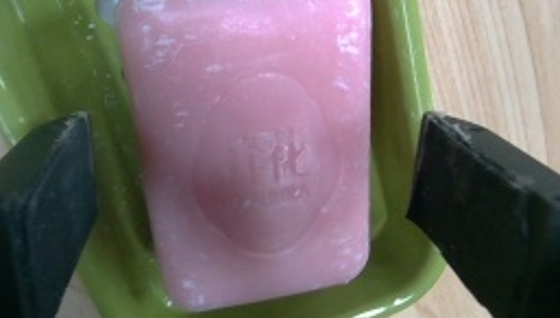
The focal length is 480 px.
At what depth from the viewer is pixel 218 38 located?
0.243 feet

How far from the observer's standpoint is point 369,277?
133 millimetres

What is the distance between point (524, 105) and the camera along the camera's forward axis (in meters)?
0.170

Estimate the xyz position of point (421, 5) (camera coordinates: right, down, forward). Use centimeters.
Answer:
(4.2, -4.7, 14.5)

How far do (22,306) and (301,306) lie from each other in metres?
0.080

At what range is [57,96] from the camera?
10.2cm

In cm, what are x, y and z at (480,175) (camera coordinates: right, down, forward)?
(3.2, 0.2, 8.1)

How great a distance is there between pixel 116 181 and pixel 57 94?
0.100ft

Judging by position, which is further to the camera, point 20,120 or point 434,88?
point 434,88

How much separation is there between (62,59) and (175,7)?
0.054 metres

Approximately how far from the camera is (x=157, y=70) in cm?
7.4

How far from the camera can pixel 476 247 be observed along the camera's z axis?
0.273 ft

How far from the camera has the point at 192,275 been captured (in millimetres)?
106

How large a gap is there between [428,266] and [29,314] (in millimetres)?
97

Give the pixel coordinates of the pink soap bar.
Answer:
(253, 131)

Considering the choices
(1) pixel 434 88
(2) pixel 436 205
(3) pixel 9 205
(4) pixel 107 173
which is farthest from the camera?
(1) pixel 434 88

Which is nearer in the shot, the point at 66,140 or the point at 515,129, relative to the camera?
the point at 66,140

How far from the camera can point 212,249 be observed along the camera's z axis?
9.2 cm
